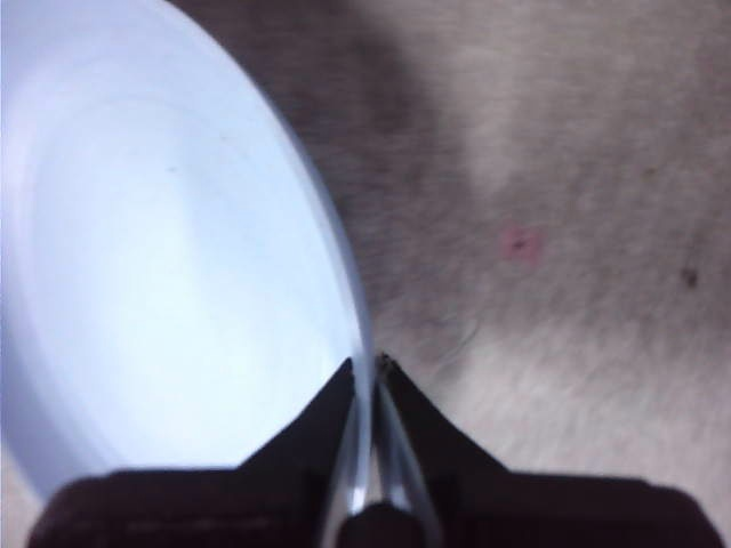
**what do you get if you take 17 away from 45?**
45 minus 17 is 28.

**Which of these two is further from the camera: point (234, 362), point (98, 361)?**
point (98, 361)

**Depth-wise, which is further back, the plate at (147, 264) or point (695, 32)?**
the plate at (147, 264)

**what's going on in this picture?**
a gripper with dark jaws is closed on the rim of a white plate above a mottled greyish-brown surface.

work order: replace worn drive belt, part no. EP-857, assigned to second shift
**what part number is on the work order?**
EP-857

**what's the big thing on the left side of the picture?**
it's a white plate.

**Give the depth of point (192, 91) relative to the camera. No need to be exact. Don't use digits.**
fifteen centimetres

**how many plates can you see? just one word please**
one

